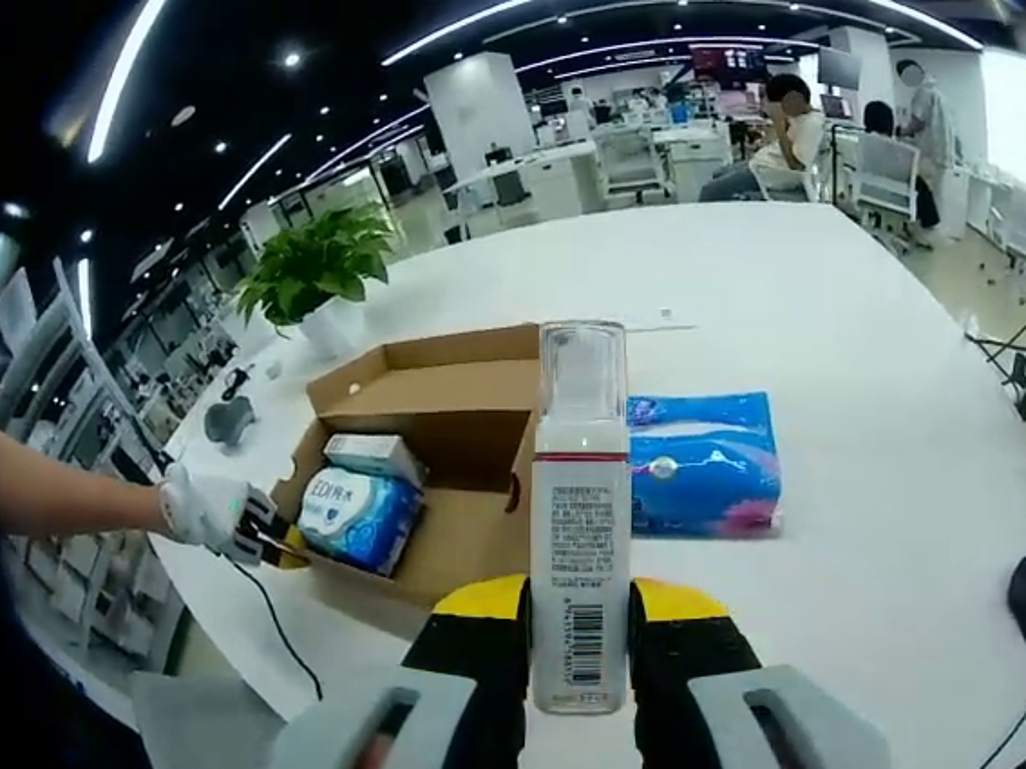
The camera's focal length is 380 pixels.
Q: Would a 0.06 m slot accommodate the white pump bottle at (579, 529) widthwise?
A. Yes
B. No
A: A
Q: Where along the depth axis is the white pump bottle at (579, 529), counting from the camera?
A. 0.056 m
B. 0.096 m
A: B
